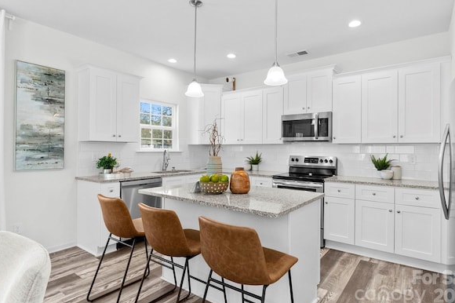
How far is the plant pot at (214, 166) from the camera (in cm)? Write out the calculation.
Opposite edges: (214, 156), (214, 174)
True size ~ 15.6 cm
Apparent size = 174 - 156 = 18 px
Focal length ~ 270 px
Depth = focal length * true size / apparent size = 270 * 15.6 / 18 = 234.0 cm
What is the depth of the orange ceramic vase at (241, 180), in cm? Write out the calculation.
Opposite edges: (239, 167), (239, 194)
True size ~ 22.4 cm
Apparent size = 194 - 167 = 27 px
Depth = focal length * true size / apparent size = 270 * 22.4 / 27 = 224.0 cm
